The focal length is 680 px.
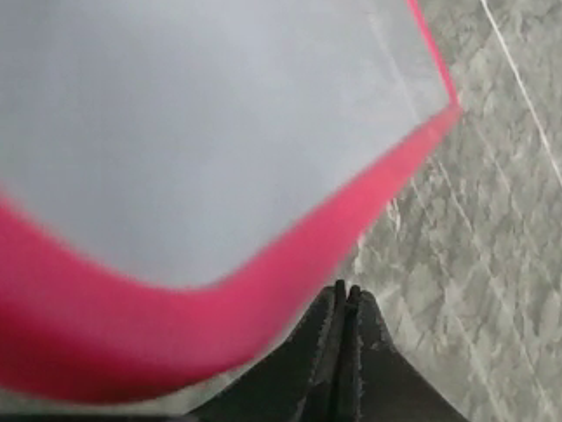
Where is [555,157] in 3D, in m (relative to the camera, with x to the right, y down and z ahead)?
(0.143, -0.028, 0.340)

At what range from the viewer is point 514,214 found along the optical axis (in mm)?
318

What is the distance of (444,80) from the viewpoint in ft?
1.024

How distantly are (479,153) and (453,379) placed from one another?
10.6cm

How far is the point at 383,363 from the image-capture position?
98 millimetres

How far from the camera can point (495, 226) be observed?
310 mm

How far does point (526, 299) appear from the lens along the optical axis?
311 millimetres

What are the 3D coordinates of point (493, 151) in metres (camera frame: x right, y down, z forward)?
(0.102, -0.029, 0.319)

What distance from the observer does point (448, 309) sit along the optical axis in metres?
0.288

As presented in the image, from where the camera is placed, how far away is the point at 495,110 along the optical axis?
0.325 m

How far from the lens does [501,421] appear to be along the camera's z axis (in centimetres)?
29.0

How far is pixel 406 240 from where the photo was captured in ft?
0.933

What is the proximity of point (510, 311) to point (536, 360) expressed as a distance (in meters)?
0.027

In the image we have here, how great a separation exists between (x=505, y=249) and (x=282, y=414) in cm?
25.3

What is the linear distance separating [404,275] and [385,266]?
10 mm

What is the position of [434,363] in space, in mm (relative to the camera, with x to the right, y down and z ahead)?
(64, 64, 279)

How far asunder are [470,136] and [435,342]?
10.0cm
